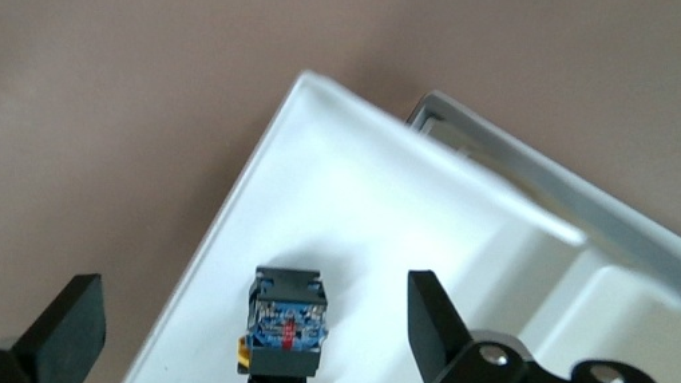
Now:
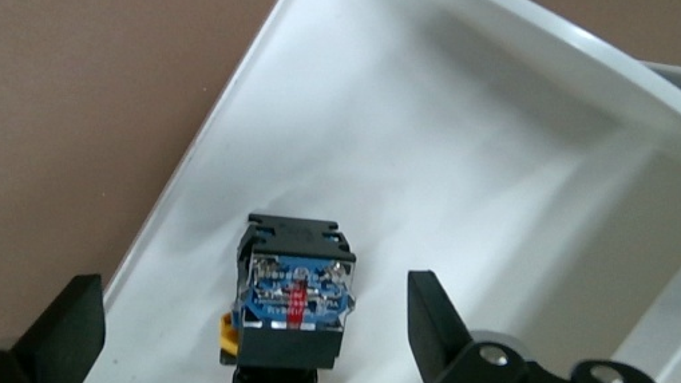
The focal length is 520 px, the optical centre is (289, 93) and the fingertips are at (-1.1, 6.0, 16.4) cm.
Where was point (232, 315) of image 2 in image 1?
[245, 338]
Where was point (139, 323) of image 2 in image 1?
[182, 342]
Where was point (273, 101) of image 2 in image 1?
[272, 192]
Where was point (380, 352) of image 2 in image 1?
[355, 362]
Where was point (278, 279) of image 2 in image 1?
[274, 317]
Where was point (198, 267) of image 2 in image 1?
[222, 303]
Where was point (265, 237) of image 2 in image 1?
[266, 287]
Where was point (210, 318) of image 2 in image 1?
[231, 339]
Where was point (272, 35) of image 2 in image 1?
[268, 148]
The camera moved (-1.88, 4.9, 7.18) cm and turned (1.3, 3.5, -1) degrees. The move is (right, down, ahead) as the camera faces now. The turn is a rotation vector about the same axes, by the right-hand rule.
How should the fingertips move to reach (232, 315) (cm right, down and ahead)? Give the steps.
In image 1: (245, 338)
Lens distortion: small
Without the rotation = (245, 338) rotated by (-1.3, -3.5, 1) degrees = (208, 353)
Disparity in y = 353 - 315 = 38 px
Pixels from centre = 353 - 93 = 260 px
Depth = (focal length * move down - pixels from centre * move ahead) / disparity = (520 * 4.9 - 260 * 7.18) / 38 = (2548 - 1866.8) / 38 = 681.2 / 38 = 17.9 cm
Right of the camera = (x - centre x) * depth / focal length = (232 - 289) * 17.9 / 520 = -2.0 cm
Down from the camera = (y - centre y) * depth / focal length = (315 - 93) * 17.9 / 520 = 7.6 cm
From the fingertips = (right, down, depth) - fingertips = (-2.0, 7.6, 17.9) - (-1.1, 6.0, 16.4) = (-0.9, 1.6, 1.5) cm
Would the fingertips close on that exact spot? no
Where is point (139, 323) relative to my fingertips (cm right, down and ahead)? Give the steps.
In image 1: (182, 342)
Lens distortion: small
Without the rotation = (182, 342) rotated by (-1.3, -3.5, 1) degrees = (142, 358)
Disparity in y = 358 - 323 = 35 px
Pixels from centre = 358 - 93 = 265 px
Depth = (focal length * move down - pixels from centre * move ahead) / disparity = (520 * 4.9 - 265 * 7.18) / 35 = (2548 - 1902.7) / 35 = 645.3 / 35 = 18.4 cm
Right of the camera = (x - centre x) * depth / focal length = (139 - 289) * 18.4 / 520 = -5.3 cm
Down from the camera = (y - centre y) * depth / focal length = (323 - 93) * 18.4 / 520 = 8.1 cm
From the fingertips = (right, down, depth) - fingertips = (-5.3, 8.1, 18.4) - (-1.1, 6.0, 16.4) = (-4.2, 2.1, 2.0) cm
Would the fingertips close on that exact spot? no
